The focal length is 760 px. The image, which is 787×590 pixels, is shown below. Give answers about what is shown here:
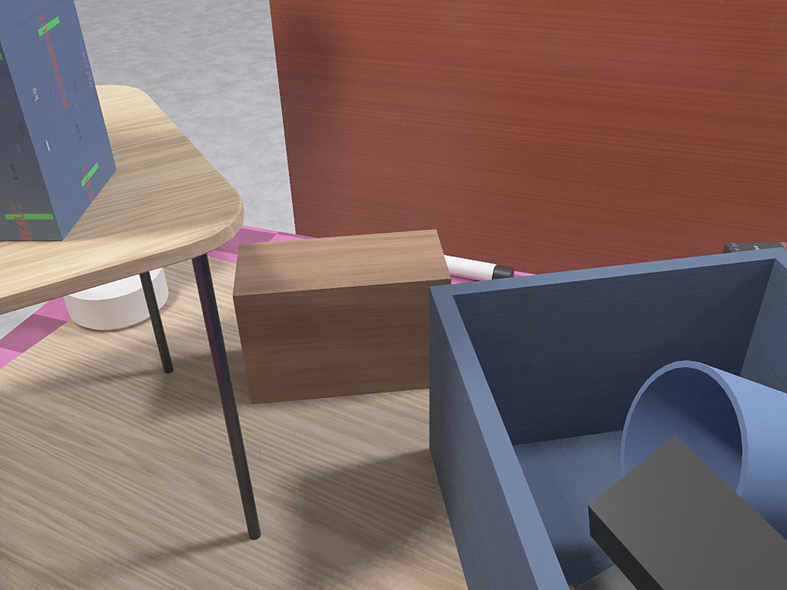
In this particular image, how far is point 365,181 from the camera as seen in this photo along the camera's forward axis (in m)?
0.968

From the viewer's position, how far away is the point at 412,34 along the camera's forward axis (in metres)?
0.842

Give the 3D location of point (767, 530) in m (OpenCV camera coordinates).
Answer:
(0.128, 0.080, 0.261)

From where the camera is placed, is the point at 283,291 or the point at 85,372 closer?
the point at 283,291

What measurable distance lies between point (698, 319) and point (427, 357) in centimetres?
16.7

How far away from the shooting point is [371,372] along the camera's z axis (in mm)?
502

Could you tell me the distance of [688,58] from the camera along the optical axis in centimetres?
75.7

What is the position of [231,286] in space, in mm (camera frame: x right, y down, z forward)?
(-132, -7, 624)

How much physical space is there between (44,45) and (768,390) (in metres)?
0.320

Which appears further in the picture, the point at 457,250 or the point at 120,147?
the point at 457,250

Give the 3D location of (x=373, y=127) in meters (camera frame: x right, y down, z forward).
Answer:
(-0.024, -0.202, 0.921)

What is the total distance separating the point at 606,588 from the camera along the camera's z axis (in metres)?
0.341

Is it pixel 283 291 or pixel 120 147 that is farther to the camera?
pixel 283 291

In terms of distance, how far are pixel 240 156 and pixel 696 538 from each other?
234.9 cm

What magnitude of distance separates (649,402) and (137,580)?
0.906ft

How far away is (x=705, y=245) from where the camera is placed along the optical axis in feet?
2.812

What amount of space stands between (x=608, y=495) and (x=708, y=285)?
0.610 ft

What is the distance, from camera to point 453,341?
1.192 ft

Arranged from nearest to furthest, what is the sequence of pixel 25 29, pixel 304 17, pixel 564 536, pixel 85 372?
pixel 25 29 < pixel 564 536 < pixel 85 372 < pixel 304 17

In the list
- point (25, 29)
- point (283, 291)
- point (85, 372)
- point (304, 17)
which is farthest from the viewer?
point (304, 17)

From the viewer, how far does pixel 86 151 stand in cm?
31.1

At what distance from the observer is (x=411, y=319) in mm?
481

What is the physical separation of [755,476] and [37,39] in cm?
31.3
